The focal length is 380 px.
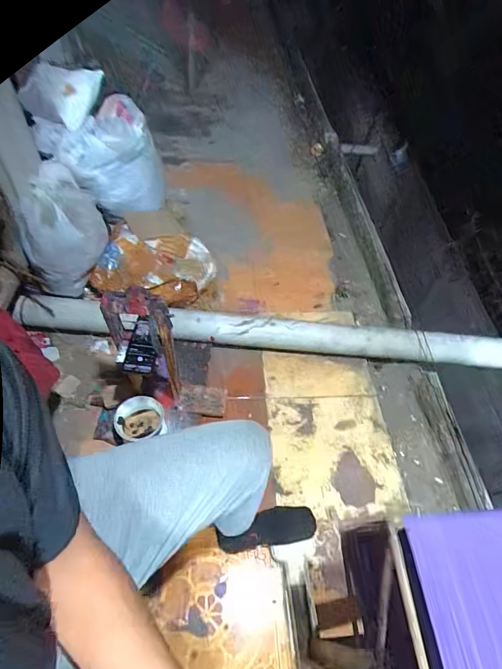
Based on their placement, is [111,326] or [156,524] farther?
[111,326]

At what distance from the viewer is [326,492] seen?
1.15m

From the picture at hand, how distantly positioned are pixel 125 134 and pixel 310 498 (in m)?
1.32

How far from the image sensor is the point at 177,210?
1.76m

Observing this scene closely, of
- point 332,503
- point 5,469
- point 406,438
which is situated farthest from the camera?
point 406,438

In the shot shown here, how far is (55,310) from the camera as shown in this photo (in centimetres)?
136.2

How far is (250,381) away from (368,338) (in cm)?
45.7

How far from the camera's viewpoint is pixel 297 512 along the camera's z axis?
1.06 m

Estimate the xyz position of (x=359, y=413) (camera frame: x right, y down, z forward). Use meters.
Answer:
(0.373, 0.272, 1.298)

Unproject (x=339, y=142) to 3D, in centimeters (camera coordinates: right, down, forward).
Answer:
(58.8, -127.6, 251.1)

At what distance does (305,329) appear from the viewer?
136.2 centimetres

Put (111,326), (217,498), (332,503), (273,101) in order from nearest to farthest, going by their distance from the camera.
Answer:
1. (217,498)
2. (111,326)
3. (332,503)
4. (273,101)

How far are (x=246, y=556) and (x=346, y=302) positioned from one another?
1.08 m

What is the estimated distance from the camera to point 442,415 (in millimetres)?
1273

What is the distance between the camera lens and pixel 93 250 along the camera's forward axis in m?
1.24

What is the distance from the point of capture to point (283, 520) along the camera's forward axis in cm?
104.7

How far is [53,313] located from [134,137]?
2.243 ft

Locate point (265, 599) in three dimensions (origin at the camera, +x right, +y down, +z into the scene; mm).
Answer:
(37, 664, 948)

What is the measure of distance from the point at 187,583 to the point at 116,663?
0.64 metres

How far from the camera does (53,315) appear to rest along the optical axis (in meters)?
1.36

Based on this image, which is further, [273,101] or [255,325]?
[273,101]

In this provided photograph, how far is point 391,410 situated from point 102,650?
1173 millimetres

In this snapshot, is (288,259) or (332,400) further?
(288,259)
